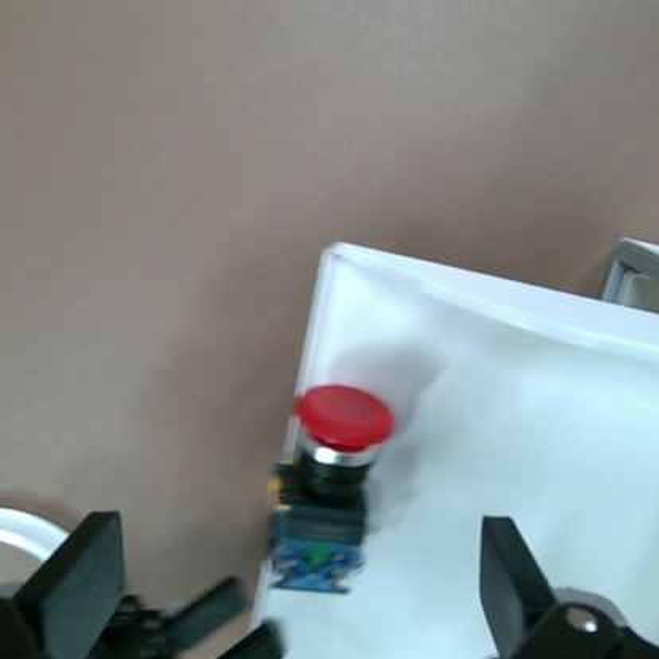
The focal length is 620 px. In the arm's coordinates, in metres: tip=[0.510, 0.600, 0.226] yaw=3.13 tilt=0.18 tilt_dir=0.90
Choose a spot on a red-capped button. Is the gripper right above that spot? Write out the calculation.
Red-capped button: pixel (346, 417)
Going straight down, the gripper lands at: (339, 414)
Error right in the picture ≈ 0.003 m
Error up in the picture ≈ -0.001 m
Picture right, in the arm's axes = (cos(yaw), sin(yaw)) = (cos(3.13), sin(3.13)) = (-1.000, 0.012)
Picture up, in the arm's axes = (-sin(yaw), cos(yaw)) = (-0.012, -1.000)
Move = error right × picture right + error up × picture up = 0.003 × (-1.000, 0.012) + (-0.001) × (-0.012, -1.000) = (-0.003, 0.001) m
Target = tip + move = (0.510, 0.600) + (-0.003, 0.001) = (0.507, 0.601) m
Length of the move = √((-0.003)² + 0.001²) = 0.003 m
Lined up (within 0.02 m)? 0.003 < 0.02, so yes
